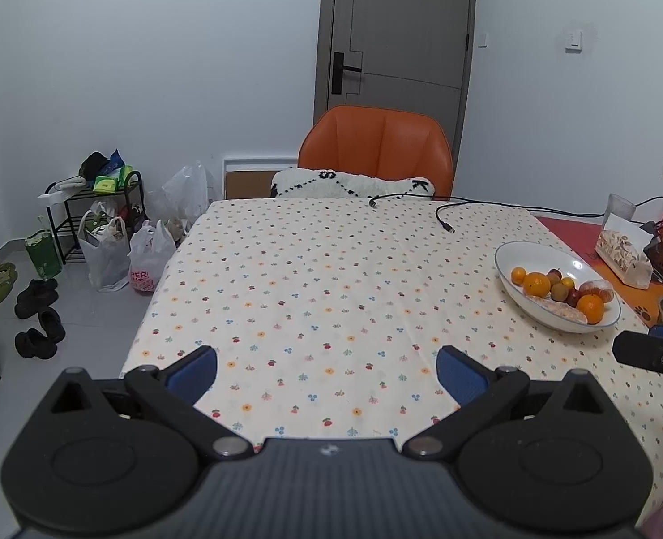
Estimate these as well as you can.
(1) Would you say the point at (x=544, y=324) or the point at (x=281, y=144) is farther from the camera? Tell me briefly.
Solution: The point at (x=281, y=144) lies farther out.
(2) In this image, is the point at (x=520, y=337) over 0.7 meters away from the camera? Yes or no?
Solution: no
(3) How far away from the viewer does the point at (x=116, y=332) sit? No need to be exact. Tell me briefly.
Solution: It's about 1.3 meters away.
